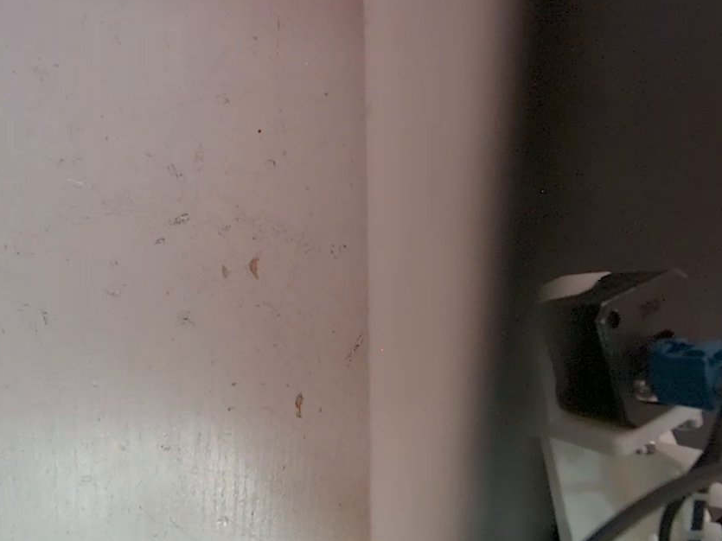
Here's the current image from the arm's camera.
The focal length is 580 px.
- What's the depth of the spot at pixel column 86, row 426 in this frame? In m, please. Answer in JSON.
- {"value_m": 0.238}
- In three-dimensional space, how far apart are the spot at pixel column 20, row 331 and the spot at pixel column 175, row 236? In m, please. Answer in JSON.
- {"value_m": 0.069}
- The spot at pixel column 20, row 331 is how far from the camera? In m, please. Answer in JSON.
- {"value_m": 0.226}
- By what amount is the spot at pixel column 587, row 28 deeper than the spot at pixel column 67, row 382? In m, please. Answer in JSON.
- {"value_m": 0.041}
